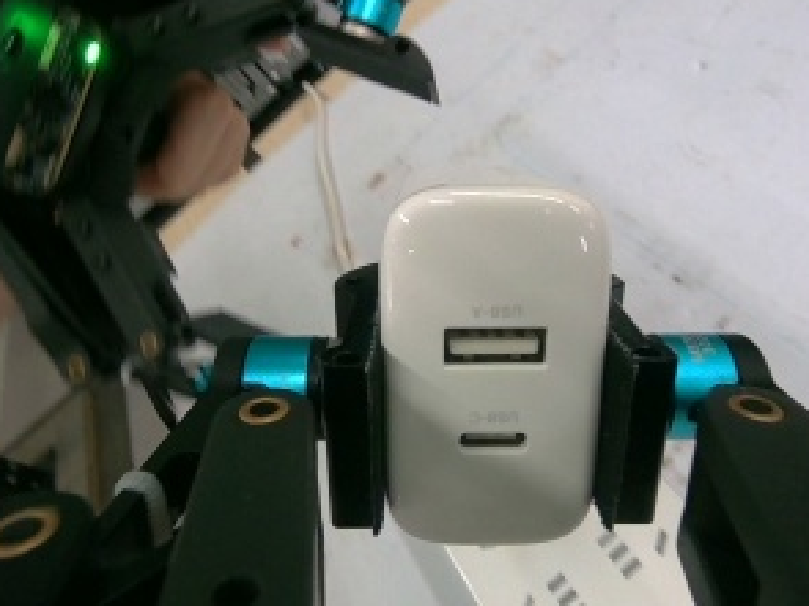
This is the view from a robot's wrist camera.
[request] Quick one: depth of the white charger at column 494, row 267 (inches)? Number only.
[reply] 3.2
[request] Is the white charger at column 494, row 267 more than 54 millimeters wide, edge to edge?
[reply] No
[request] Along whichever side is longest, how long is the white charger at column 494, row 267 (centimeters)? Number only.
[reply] 5.2
